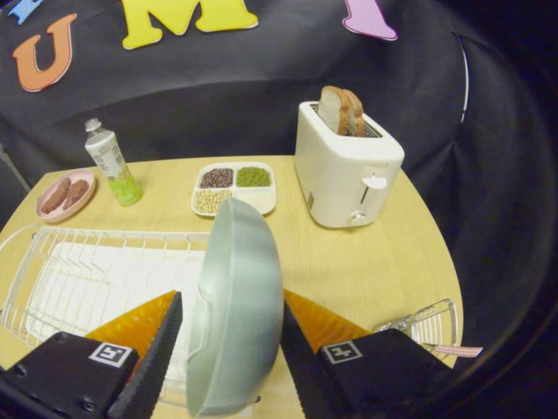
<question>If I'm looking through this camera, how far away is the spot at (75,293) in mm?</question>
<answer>233 mm</answer>
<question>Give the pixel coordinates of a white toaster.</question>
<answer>(346,170)</answer>
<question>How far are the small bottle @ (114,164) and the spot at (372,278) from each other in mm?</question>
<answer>529 mm</answer>
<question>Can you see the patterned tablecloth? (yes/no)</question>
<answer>No</answer>
